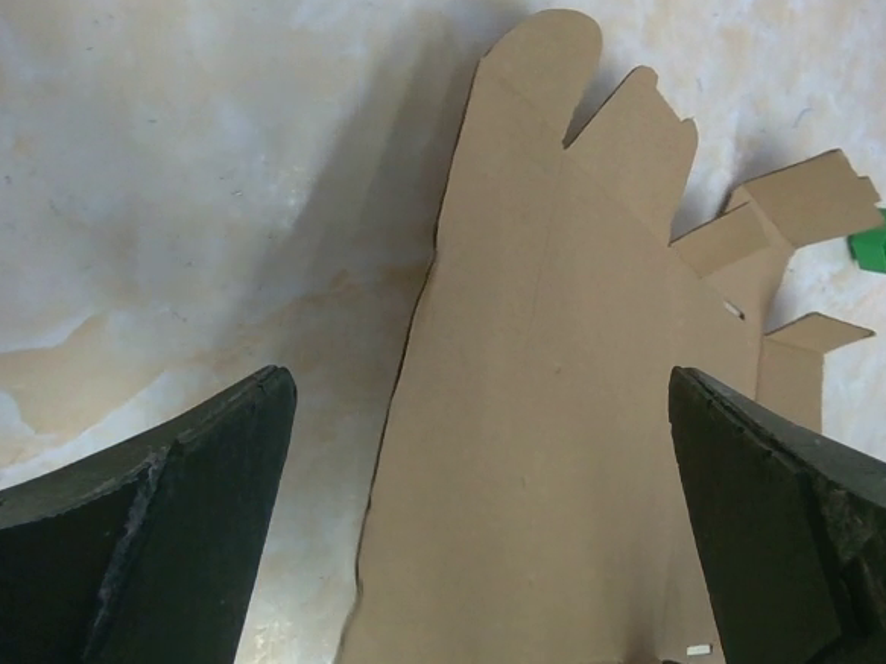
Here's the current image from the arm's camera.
Left or right: where is the small green cube relative to the jaws?
=> My answer: right.
How much more forward travel do the fingers need to be level with the small green cube? (Unit: inches)
=> The small green cube: 8.8 inches.
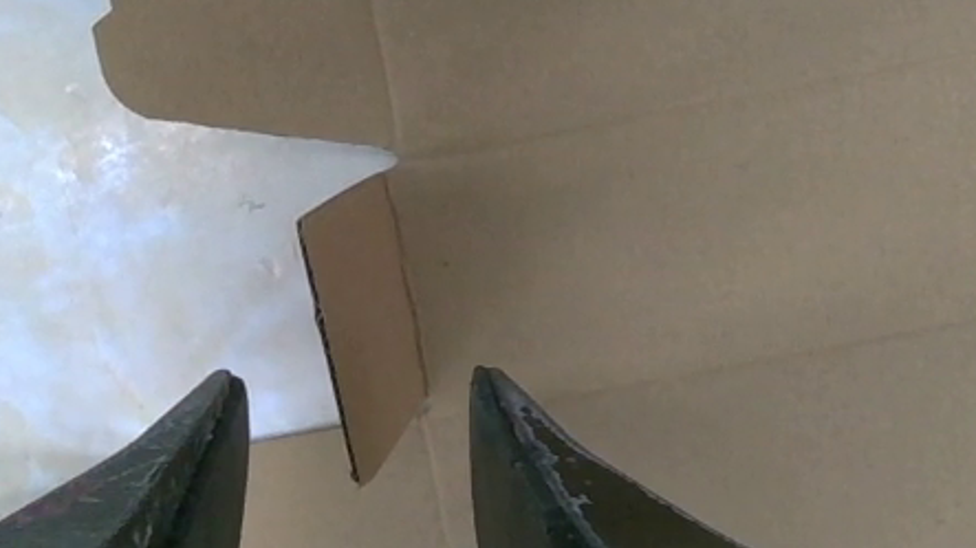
Left or right: where is the box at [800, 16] relative to the jaws?
=> My answer: right.
How much more forward travel do the fingers need to be level with the box? (Unit: inches)
=> The box: 2.5 inches.
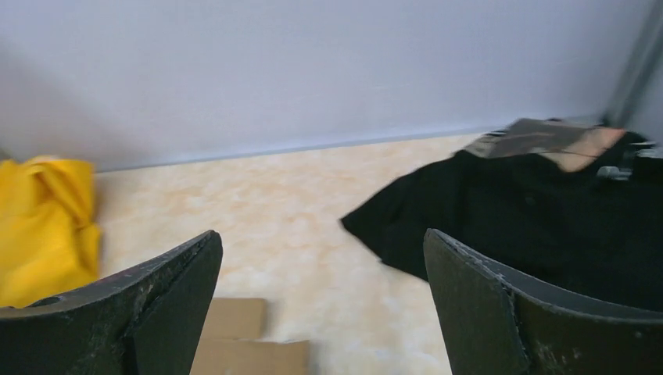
Left or right: where is the black garment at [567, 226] relative to the jaws?
=> My answer: right.
How much more forward travel do the fingers need to be level with the black garment? (Unit: inches)
=> The black garment: 4.4 inches.
